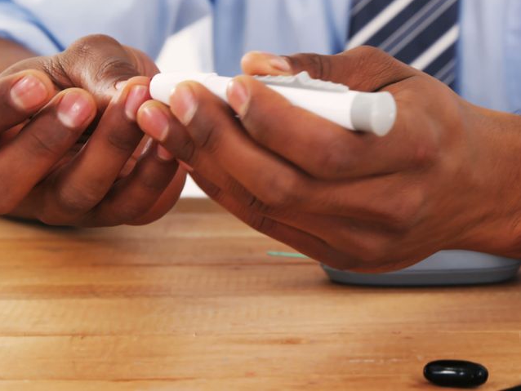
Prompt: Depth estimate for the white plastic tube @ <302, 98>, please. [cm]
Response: 52.0 cm.

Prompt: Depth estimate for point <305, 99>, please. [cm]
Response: 52.0 cm.

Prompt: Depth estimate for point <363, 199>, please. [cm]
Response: 55.0 cm.

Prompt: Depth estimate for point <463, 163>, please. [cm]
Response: 57.8 cm.

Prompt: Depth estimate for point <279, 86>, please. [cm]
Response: 52.9 cm.

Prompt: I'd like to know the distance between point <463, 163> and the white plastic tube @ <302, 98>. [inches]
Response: 3.4 in.

